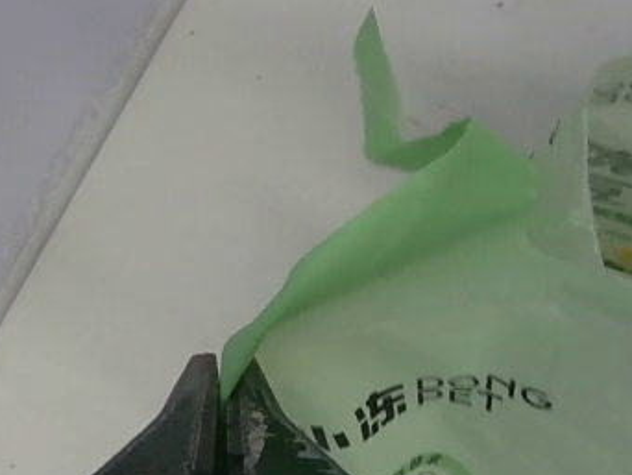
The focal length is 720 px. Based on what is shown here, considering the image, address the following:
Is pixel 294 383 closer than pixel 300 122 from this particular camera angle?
Yes

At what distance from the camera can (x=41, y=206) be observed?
21.23 inches

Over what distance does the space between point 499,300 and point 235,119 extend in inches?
15.51

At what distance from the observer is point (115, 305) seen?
1.668 feet

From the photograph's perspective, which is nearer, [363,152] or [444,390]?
[444,390]

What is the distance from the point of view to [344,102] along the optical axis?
49.9 centimetres

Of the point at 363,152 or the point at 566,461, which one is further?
the point at 363,152

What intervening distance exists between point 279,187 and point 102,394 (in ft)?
0.623

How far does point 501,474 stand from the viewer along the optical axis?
184mm

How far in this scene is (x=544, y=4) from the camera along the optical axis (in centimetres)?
47.3

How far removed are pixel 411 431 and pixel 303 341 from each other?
4.3 cm

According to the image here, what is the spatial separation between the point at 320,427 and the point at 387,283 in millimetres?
35

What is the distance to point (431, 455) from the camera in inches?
7.09

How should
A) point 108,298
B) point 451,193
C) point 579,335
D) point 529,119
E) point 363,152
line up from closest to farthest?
point 451,193, point 579,335, point 529,119, point 363,152, point 108,298

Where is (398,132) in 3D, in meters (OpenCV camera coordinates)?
(0.050, -0.065, 0.465)

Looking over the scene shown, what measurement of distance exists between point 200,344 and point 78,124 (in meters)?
0.203

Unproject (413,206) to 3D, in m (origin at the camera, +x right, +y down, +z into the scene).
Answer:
(0.018, -0.006, 0.138)

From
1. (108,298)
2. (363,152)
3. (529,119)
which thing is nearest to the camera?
(529,119)

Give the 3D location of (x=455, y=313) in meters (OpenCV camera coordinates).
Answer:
(0.029, 0.016, 0.158)

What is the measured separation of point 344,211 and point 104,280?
186 millimetres

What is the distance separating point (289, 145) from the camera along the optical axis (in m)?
0.503

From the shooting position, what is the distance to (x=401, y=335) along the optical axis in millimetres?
158

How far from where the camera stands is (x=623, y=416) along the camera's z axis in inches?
6.52
